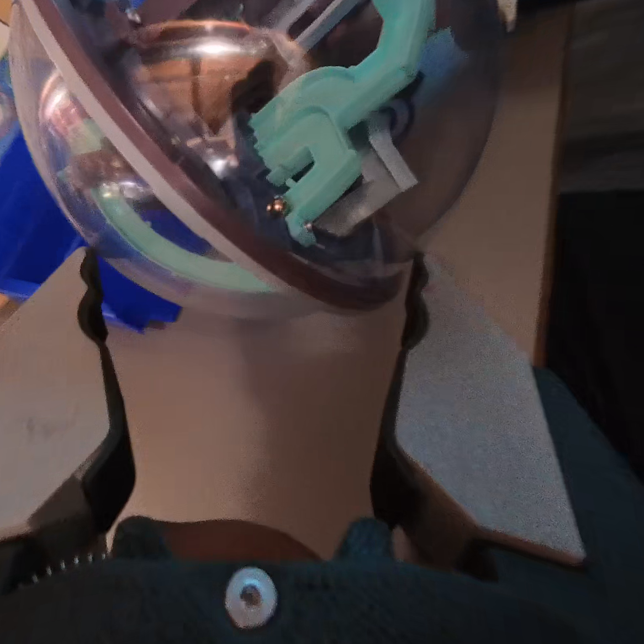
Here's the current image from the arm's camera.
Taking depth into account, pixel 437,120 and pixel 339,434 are 16.4 cm apart.
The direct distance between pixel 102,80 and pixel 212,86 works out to 2.2 cm.
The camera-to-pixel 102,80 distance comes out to 7.4 cm.
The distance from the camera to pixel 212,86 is 8.5 cm.
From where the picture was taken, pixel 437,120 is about 10.8 cm away.
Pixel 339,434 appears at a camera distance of 23.4 cm.
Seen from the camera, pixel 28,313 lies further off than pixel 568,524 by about 2.1 cm.
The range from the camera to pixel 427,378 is 8.9 cm.
